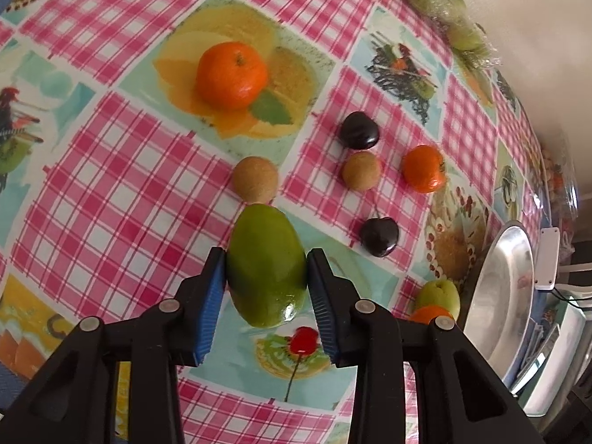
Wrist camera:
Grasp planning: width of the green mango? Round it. 3cm
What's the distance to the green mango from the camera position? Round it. 11cm
